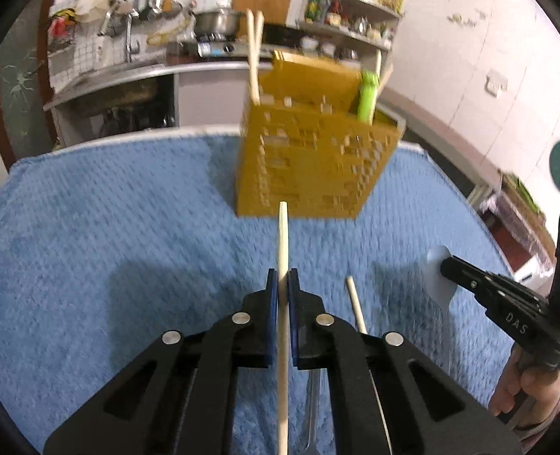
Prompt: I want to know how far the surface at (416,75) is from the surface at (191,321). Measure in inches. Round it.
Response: 71 inches

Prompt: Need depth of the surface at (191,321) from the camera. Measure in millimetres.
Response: 162 millimetres

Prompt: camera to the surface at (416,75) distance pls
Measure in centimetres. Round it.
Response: 108 centimetres

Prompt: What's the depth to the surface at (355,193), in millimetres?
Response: 245 millimetres

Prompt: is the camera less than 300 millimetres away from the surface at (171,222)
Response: yes

